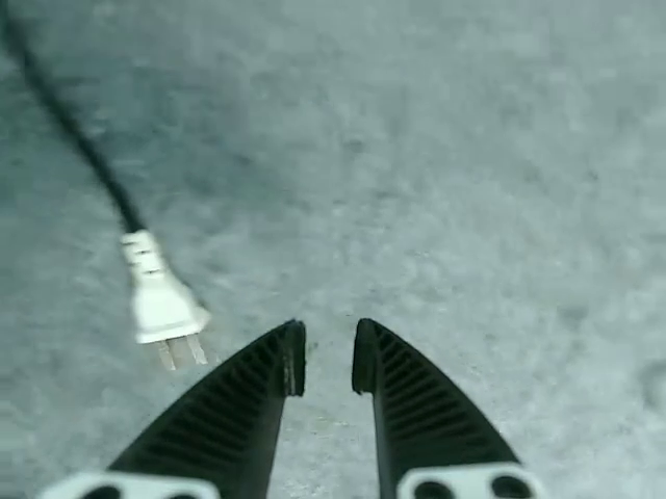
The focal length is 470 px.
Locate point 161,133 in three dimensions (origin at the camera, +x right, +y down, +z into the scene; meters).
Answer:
(-0.060, -0.038, 0.155)

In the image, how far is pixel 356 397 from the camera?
0.190 m

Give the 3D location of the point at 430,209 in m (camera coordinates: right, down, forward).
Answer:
(0.031, -0.014, 0.166)

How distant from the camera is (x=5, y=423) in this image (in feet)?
0.617

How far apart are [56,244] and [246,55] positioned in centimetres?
9.4

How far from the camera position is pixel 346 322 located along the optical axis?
0.179 metres

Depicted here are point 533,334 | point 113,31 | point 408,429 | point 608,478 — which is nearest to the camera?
point 408,429

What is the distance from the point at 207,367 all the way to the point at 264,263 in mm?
50

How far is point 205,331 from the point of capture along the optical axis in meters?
0.178

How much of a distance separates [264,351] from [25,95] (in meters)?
0.119

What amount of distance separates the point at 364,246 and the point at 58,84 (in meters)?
0.113

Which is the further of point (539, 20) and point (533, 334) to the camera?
point (533, 334)

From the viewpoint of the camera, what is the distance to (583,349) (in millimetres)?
186

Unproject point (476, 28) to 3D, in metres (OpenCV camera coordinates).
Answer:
(0.042, -0.070, 0.149)

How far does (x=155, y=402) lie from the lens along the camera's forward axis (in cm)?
18.7

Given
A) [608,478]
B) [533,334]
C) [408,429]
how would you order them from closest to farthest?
[408,429] → [533,334] → [608,478]

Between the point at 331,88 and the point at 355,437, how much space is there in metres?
0.137

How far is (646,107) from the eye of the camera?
15.8 cm

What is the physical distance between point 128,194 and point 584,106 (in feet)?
0.514

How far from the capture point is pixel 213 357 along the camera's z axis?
0.182 metres

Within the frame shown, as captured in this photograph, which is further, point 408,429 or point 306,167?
point 306,167

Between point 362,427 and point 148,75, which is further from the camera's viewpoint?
point 362,427

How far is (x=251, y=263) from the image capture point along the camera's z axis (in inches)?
6.69
